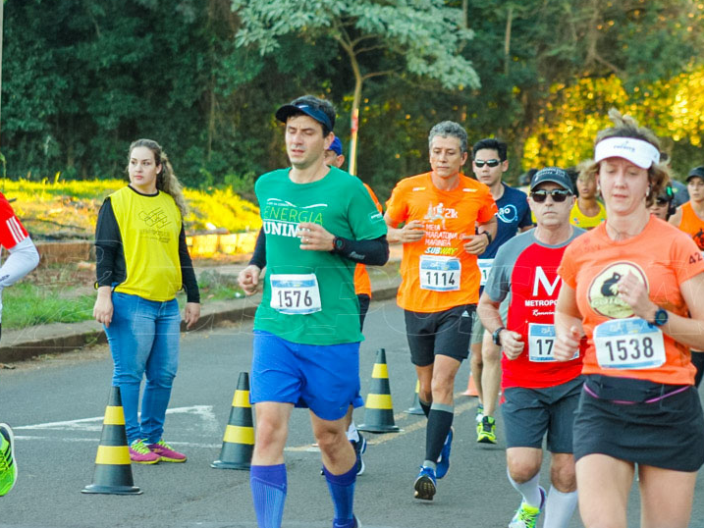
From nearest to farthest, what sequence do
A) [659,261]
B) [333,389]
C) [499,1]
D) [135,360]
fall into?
[659,261]
[333,389]
[135,360]
[499,1]

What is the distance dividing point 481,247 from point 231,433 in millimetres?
1825

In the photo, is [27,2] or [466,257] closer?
[466,257]

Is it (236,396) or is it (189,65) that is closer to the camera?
(236,396)

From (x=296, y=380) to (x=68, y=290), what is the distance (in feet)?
30.7

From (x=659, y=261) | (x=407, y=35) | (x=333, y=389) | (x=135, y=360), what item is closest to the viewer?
(x=659, y=261)

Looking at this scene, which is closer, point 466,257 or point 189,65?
point 466,257

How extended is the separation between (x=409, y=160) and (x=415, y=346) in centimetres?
2605

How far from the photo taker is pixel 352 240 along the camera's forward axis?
547cm

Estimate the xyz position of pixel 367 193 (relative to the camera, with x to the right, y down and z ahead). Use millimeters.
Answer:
(67, -301, 5718)

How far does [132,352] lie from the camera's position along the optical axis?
7.73 m

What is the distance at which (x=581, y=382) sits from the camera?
581 centimetres

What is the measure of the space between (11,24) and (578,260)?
25952mm

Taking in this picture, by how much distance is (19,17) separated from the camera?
1127 inches

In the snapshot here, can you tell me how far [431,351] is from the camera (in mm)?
7872

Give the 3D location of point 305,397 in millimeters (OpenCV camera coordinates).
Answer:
(-189, 549, 5478)

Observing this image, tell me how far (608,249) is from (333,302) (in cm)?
149

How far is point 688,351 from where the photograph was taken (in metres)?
4.33

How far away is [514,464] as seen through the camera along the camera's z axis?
18.9 feet

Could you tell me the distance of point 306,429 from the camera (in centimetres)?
920

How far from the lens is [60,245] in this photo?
16237 millimetres

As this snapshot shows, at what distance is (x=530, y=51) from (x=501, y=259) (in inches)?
1097

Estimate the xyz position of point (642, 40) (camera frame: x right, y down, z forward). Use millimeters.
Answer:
(7172, -5513, 32735)
